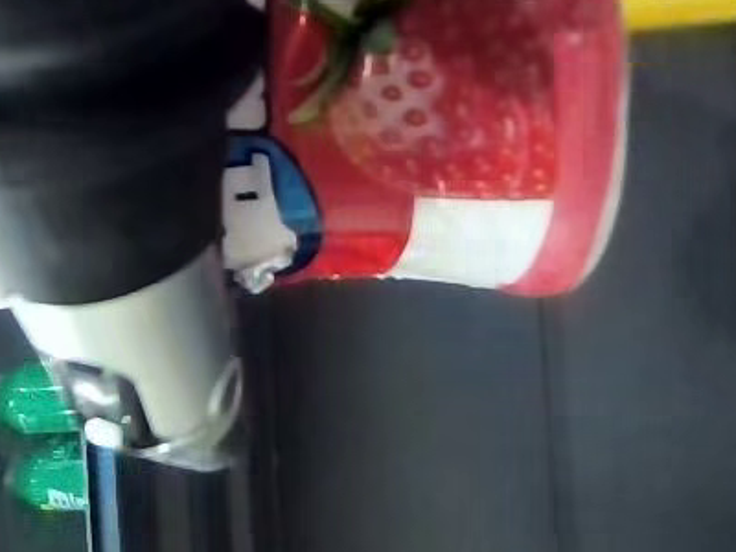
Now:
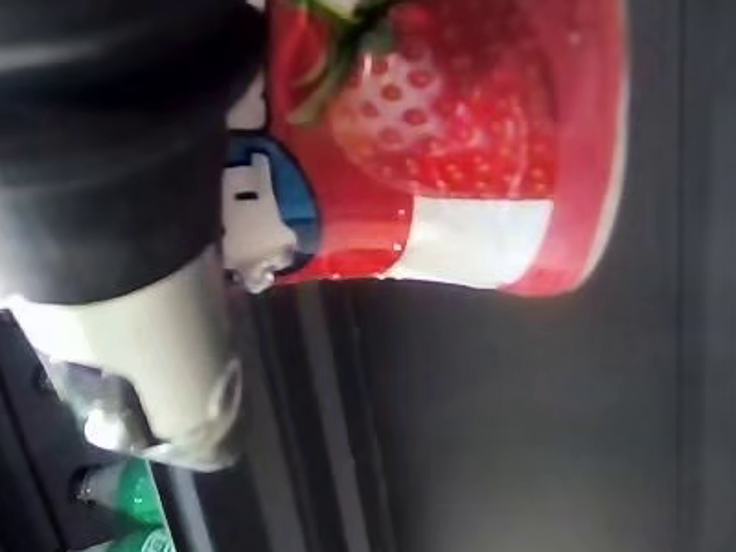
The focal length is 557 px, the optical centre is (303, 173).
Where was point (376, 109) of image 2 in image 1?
moved
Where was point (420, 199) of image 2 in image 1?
moved
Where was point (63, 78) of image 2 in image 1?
on the gripper
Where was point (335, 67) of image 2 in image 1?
moved
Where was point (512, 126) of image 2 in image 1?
moved
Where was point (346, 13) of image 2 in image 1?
moved
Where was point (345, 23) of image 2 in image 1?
moved
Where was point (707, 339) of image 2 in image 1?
[577, 477]
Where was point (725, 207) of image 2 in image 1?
[577, 353]
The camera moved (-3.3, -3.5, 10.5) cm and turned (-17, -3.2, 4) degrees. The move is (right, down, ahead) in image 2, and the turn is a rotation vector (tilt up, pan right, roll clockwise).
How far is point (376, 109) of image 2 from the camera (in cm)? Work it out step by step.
Same point in image 1: it moved, so can't triangulate
Estimated depth ≈ 8.6 cm
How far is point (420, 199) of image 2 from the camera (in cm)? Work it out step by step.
Same point in image 1: it moved, so can't triangulate
Estimated depth ≈ 9.0 cm
